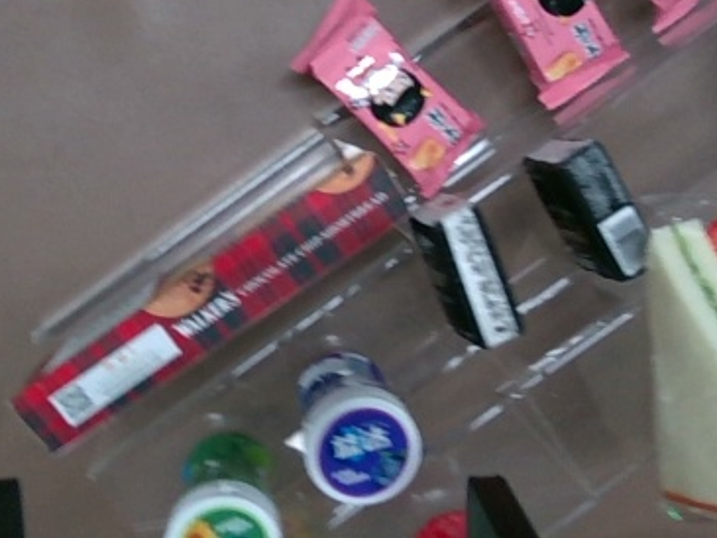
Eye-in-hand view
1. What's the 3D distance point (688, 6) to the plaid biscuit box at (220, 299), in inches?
~13.3 in
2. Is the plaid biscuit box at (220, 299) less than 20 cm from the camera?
no
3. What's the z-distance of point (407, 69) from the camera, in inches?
~17.4 in
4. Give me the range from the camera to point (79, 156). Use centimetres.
~48.6 cm
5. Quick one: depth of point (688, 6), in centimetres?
~47.4 cm
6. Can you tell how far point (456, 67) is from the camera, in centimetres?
~50.8 cm
